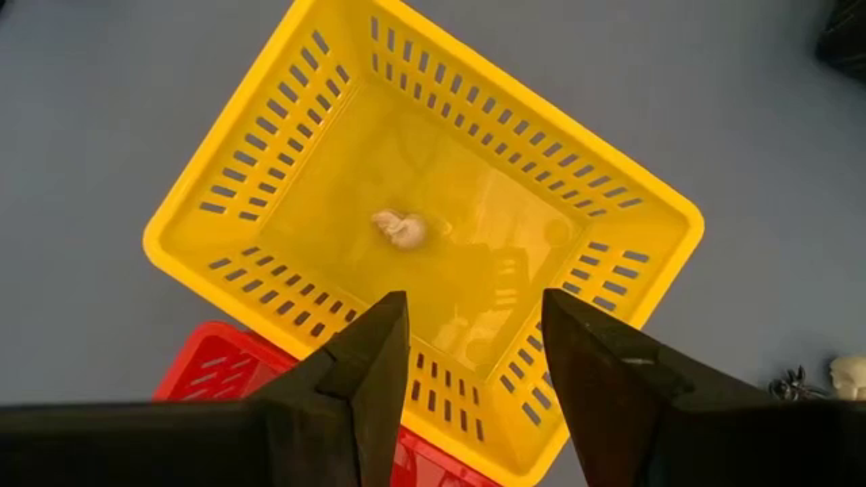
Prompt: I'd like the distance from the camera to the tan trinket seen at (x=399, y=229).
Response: Roughly 18.6 cm from the viewpoint.

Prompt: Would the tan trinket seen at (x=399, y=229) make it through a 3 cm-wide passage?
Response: yes

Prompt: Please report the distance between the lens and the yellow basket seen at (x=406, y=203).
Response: I'd estimate 19.8 cm.

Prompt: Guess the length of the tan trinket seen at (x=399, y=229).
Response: Approximately 2.1 cm.

